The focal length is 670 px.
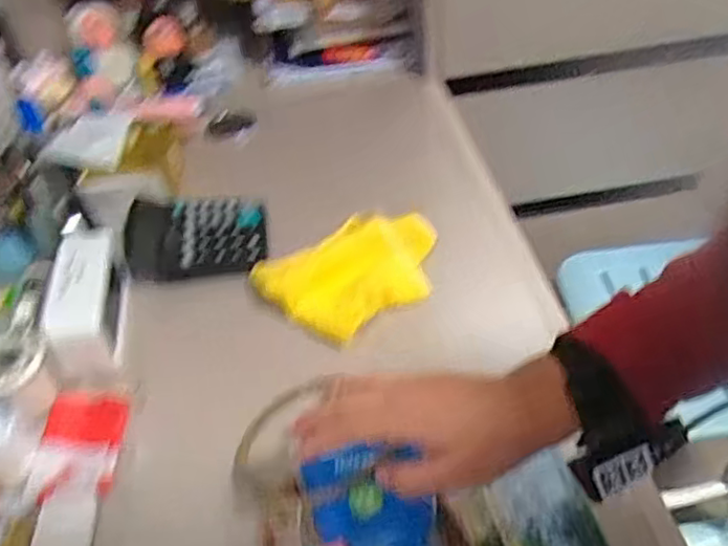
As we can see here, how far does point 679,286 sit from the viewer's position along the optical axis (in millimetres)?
396

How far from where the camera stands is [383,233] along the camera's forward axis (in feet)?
2.225

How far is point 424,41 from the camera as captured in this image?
997 millimetres

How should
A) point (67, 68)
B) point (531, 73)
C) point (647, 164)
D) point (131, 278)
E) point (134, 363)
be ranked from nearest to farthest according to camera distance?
point (134, 363) → point (131, 278) → point (67, 68) → point (531, 73) → point (647, 164)

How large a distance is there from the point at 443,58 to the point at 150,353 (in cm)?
60.8

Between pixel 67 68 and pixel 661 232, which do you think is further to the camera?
pixel 661 232

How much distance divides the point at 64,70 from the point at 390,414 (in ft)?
2.138

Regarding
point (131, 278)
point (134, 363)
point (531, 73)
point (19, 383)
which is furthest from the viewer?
point (531, 73)

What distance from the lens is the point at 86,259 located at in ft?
2.011

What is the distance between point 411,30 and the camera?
1.007 meters

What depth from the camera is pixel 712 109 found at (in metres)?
1.069

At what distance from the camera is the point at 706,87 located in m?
1.039

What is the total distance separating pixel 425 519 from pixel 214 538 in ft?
0.623

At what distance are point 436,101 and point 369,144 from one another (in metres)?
0.114

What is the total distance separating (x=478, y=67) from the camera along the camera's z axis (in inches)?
37.44

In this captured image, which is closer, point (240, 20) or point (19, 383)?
point (19, 383)

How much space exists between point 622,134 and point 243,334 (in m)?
0.748

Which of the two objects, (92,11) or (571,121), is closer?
(92,11)

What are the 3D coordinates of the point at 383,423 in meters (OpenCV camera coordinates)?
(0.012, 0.089, 0.396)

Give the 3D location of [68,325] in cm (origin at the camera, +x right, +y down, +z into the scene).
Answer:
(-24.9, 4.4, 56.0)

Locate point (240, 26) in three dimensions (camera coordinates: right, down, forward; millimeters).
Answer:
(-180, -359, 975)

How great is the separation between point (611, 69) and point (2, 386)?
2.878 ft

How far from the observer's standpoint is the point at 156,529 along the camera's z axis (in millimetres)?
517
